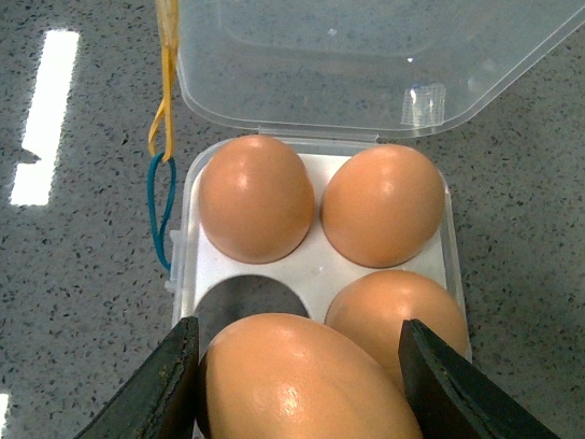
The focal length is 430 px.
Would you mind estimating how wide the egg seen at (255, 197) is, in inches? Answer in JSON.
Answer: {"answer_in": 1.6}
